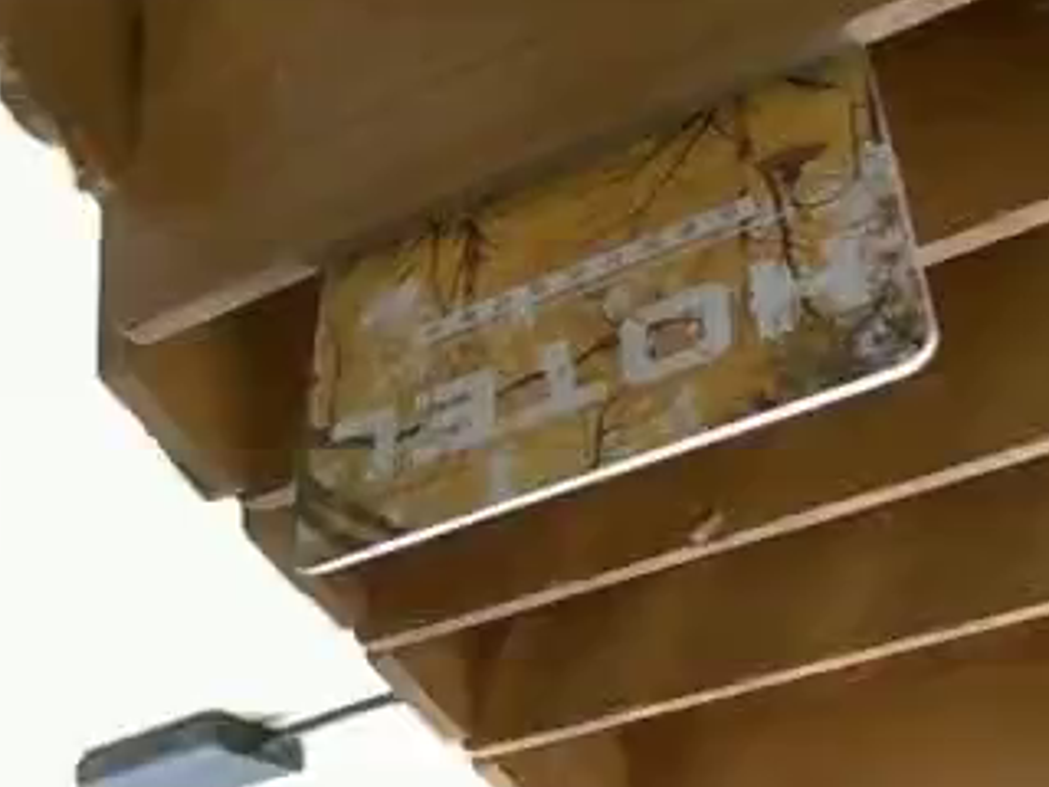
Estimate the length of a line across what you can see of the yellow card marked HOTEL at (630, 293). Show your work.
Real span ~ 5.4 cm
Edge pixels: (307, 404), (902, 200)
Apparent span = sqrt((902 - 307)**2 + (404 - 200)**2) = 629 px
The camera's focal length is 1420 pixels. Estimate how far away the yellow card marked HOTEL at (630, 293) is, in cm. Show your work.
Depth = focal length * real span / apparent span = 1420 * 5.4 / 629 = 12.2 cm
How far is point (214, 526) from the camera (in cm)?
37.0
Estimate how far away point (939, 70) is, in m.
0.14
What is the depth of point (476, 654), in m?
0.20
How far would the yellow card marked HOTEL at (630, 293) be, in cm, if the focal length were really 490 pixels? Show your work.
Depth = focal length * real span / apparent span = 490 * 5.4 / 629 = 4.2 cm
